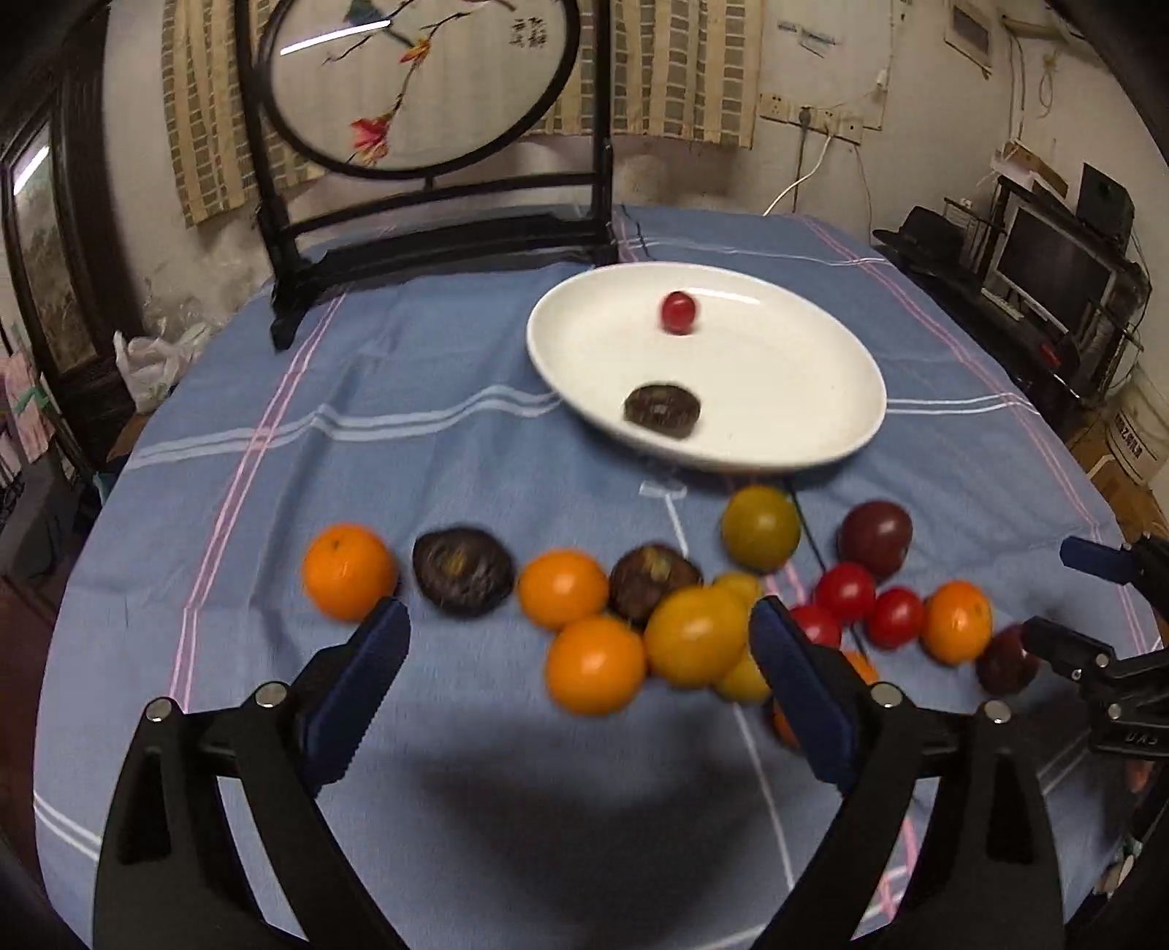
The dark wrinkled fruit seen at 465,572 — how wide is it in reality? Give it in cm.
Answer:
4 cm.
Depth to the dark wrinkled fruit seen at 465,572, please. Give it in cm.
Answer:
18 cm.
